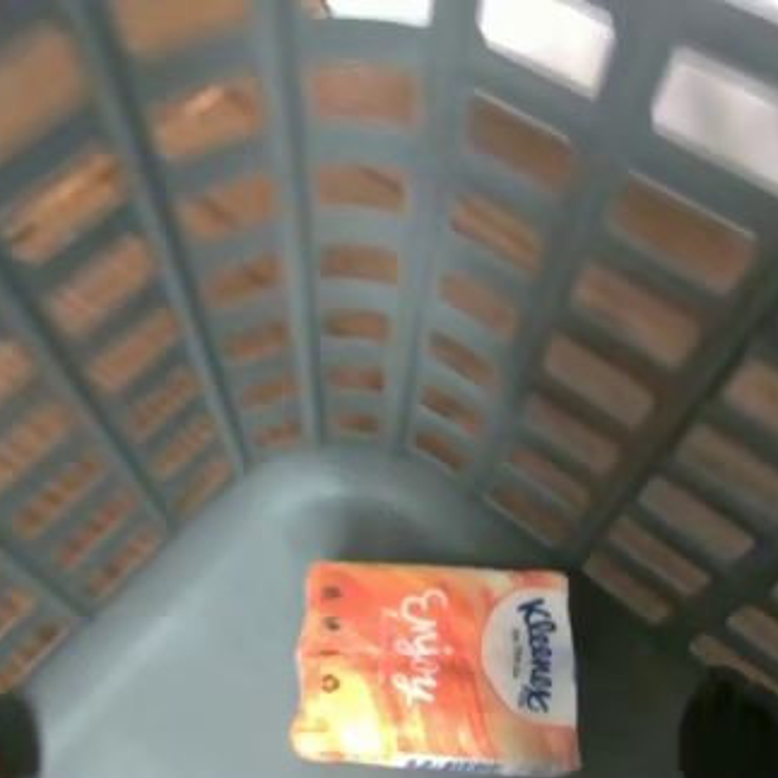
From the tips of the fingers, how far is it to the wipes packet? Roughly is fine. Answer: From the fingertips, the distance to the wipes packet comes to 12 cm.
